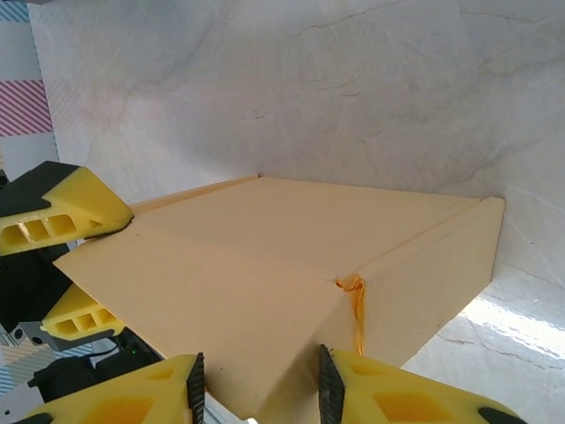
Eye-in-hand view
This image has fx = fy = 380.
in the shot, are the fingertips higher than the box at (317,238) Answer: No.
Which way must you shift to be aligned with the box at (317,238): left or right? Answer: To reach the box at (317,238), the hand has to go right.
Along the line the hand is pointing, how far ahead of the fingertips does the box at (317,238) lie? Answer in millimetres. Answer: Projected onto the approach axis, the distance from the fingertips to the box at (317,238) comes to 54 mm.
